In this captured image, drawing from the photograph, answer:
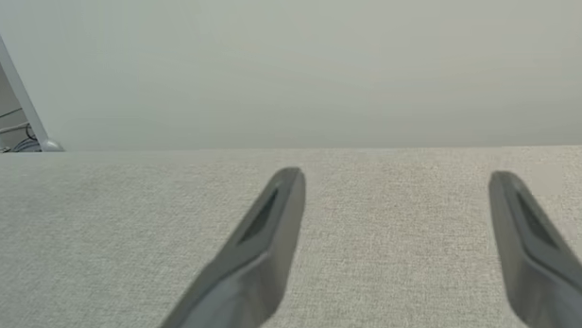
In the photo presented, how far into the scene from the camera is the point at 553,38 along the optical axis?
1.761ft

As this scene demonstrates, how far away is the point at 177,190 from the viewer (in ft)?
1.481

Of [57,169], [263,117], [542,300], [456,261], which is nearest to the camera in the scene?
[542,300]

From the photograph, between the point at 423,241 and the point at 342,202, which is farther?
the point at 342,202

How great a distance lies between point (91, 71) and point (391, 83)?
0.493m

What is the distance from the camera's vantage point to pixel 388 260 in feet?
1.031

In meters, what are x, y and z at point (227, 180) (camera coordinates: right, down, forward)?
(-0.057, 0.015, 0.453)

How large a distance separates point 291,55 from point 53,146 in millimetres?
517

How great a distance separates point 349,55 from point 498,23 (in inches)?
8.15

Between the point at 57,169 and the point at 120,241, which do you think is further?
the point at 57,169

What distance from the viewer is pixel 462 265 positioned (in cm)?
29.8

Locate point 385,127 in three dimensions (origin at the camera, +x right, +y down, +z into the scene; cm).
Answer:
(14.2, -5.5, 68.6)

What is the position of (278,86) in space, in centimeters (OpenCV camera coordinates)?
(-1.7, -11.7, 71.2)

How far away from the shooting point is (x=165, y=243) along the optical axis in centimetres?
38.0

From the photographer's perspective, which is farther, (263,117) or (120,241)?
(263,117)

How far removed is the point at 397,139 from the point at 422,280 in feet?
1.373

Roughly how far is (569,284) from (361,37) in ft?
1.940

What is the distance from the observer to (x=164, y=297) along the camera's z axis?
32.8 cm

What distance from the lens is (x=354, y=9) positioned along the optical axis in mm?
607

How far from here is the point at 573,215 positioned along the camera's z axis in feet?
1.049

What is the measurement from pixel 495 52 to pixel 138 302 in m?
0.498

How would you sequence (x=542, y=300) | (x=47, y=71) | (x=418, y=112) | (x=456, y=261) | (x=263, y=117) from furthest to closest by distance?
(x=47, y=71) > (x=263, y=117) > (x=418, y=112) > (x=456, y=261) > (x=542, y=300)

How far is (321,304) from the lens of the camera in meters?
0.295
